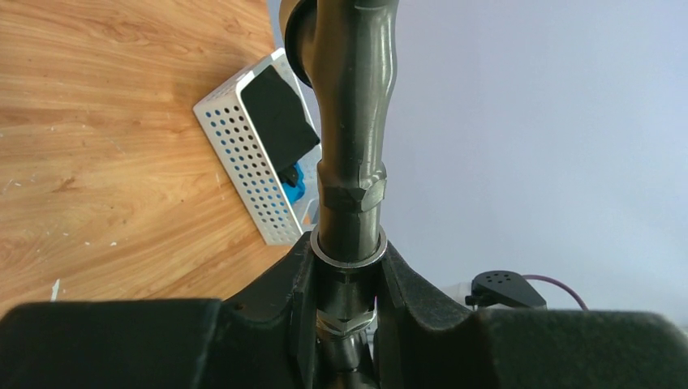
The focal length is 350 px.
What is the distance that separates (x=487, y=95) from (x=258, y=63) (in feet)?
1.572

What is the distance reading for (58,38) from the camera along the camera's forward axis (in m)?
0.325

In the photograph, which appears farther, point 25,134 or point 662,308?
point 662,308

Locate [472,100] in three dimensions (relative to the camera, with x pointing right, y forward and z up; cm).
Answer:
(26.2, 74.6, 21.0)

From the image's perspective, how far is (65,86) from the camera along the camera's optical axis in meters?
0.327

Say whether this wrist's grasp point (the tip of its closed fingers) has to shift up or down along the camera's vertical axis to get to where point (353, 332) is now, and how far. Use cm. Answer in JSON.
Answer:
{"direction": "down", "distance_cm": 3.2}

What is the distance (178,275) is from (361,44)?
435 mm

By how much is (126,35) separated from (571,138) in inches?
30.66

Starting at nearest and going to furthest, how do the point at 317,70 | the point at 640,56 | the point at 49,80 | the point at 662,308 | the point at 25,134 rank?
1. the point at 317,70
2. the point at 25,134
3. the point at 49,80
4. the point at 640,56
5. the point at 662,308

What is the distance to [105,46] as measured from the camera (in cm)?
37.2

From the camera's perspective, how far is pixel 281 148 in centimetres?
58.3

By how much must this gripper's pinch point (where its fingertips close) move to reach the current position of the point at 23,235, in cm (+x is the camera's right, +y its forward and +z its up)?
(-26.5, 13.2, -1.2)

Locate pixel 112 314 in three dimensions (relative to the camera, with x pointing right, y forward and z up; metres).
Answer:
(-0.023, 0.033, -0.011)

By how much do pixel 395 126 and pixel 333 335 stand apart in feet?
2.333

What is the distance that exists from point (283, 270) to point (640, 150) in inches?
32.98

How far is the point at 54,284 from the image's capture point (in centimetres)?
29.9

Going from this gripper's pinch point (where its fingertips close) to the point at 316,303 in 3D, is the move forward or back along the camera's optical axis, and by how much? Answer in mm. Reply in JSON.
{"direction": "back", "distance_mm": 32}

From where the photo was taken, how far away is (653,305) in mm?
736

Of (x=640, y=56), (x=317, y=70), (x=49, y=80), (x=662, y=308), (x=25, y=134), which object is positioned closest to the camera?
(x=317, y=70)

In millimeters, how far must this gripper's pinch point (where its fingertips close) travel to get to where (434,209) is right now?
696

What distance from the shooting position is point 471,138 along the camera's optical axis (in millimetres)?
762

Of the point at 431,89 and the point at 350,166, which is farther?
the point at 431,89

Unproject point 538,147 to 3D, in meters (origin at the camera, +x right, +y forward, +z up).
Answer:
(0.395, 0.730, 0.105)

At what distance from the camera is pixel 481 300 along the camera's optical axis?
0.452 m

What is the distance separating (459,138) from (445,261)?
0.949 ft

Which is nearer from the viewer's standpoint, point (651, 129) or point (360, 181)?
point (360, 181)

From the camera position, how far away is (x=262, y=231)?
1.995 feet
